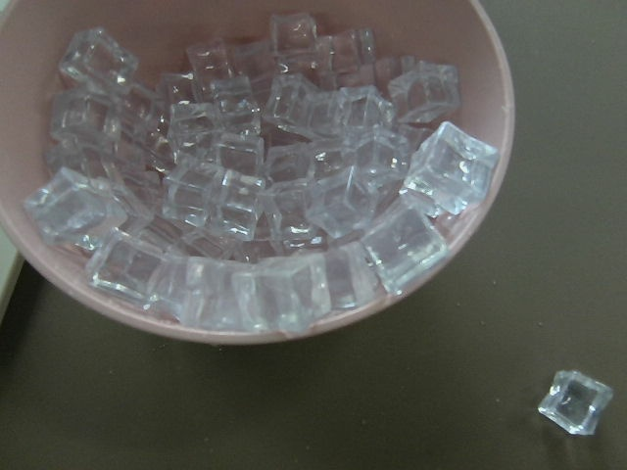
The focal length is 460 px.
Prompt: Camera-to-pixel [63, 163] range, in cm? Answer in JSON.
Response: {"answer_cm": 19}

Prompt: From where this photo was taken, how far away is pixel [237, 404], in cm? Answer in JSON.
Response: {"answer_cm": 22}

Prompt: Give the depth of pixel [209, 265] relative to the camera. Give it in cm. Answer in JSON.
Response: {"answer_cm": 16}

